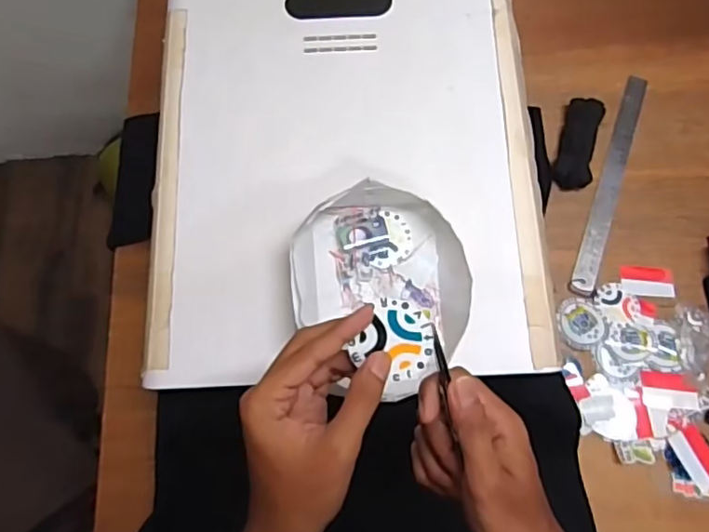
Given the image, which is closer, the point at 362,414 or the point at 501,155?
the point at 362,414

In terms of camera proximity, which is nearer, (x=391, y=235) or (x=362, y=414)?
(x=362, y=414)

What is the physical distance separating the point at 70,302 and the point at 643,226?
1.366 metres

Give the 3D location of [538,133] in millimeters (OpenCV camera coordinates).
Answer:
(246, -180, 776)

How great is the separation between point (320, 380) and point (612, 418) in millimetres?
454

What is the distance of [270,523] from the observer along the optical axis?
1.224 ft

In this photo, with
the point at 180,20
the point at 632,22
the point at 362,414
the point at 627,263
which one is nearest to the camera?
the point at 362,414

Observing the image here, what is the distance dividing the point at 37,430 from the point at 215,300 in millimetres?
729

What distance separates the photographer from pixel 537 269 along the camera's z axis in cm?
59.5

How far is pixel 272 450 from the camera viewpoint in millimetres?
370

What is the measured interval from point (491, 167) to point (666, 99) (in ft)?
1.250

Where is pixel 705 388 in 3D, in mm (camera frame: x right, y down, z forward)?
(416, 141, 720)

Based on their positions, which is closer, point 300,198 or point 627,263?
point 300,198

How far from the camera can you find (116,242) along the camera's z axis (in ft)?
2.551

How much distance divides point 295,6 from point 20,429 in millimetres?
905

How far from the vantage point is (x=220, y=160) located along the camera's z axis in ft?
2.054

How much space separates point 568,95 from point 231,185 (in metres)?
0.497

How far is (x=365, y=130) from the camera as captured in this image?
63.8cm

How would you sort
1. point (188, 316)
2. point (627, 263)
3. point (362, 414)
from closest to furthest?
1. point (362, 414)
2. point (188, 316)
3. point (627, 263)

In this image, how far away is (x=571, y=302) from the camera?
0.749 m

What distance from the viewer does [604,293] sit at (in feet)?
2.479

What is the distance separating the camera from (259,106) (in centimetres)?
63.7

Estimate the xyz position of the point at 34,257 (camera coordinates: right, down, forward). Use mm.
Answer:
(-872, -31, 1621)
